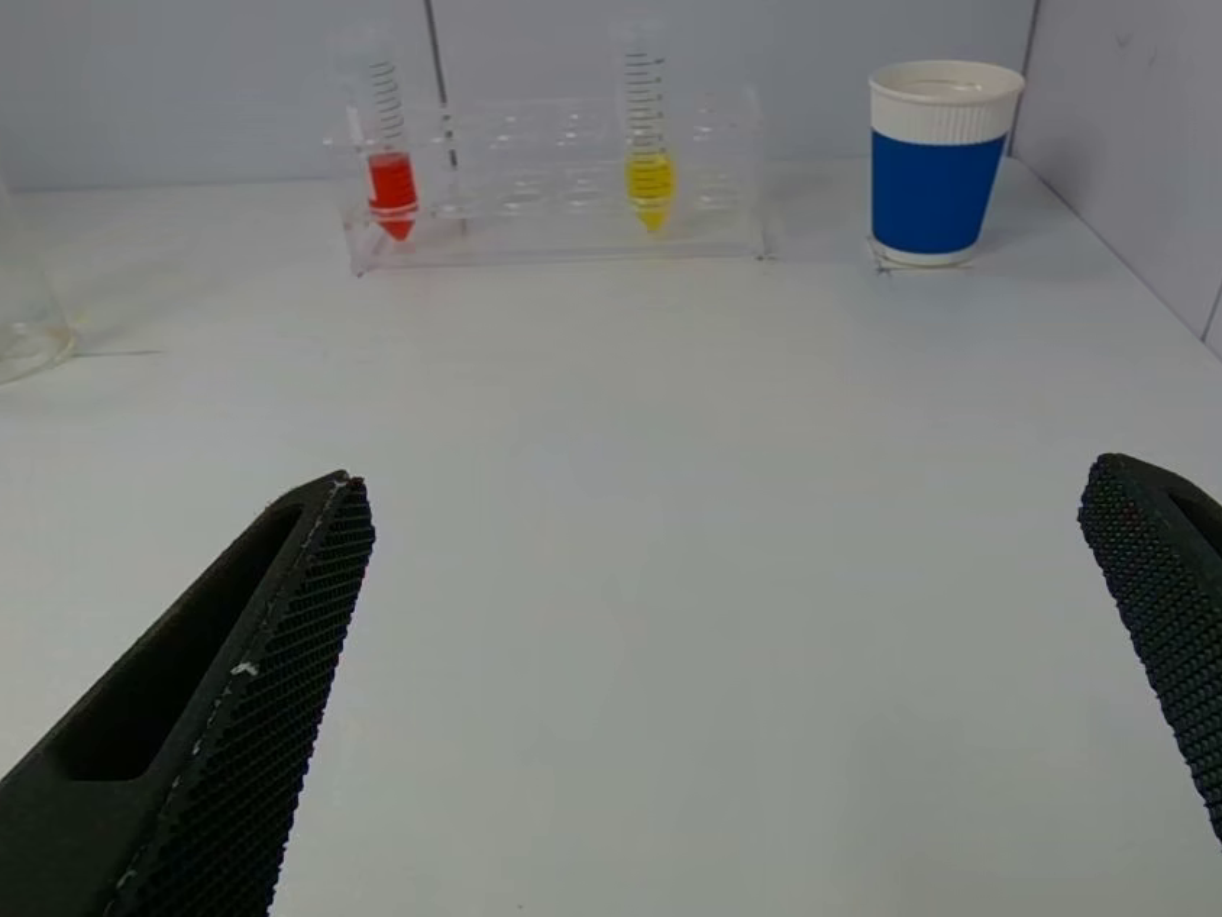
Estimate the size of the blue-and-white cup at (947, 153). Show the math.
True size ≈ 11.0 cm
Opposite edges: (947, 61), (947, 262)
Size in pixels = 262 − 61 = 201 px
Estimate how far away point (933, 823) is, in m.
0.245
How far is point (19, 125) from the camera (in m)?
0.662
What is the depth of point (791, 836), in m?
0.244
